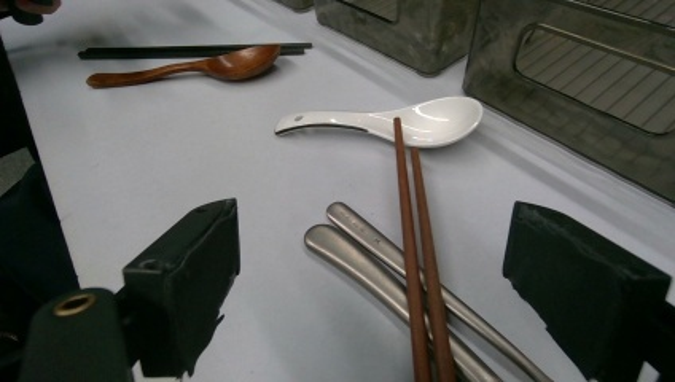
Operator: Depth reading at the brown wooden chopsticks located at (409,241) in metres? A rough figure will do. Answer in a sentence.
Robot: The depth is 0.16 m.
Operator: distance the spot at (613,88) and the brown wooden chopsticks located at (409,241)
(in metres) A rough figure will do. Answer in a sentence.
Robot: It's about 0.19 m.
Operator: Quick one: depth of the spot at (613,88) in metres? A rough figure will do. Answer in a sentence.
Robot: I'd estimate 0.23 m.
Operator: please estimate depth for the spot at (487,258)
(in metres) A rough figure will do. Tell me briefly.
Robot: Approximately 0.17 m.
Operator: I need to know which of the spot at (214,134) and the spot at (521,338) is farther from the camera. Answer in a sentence.
Robot: The spot at (214,134) is more distant.
Operator: Say how far the spot at (521,338) is from the spot at (260,24). (in metres) A rough figure will do. Answer in a sentence.
Robot: That's roughly 0.35 m.
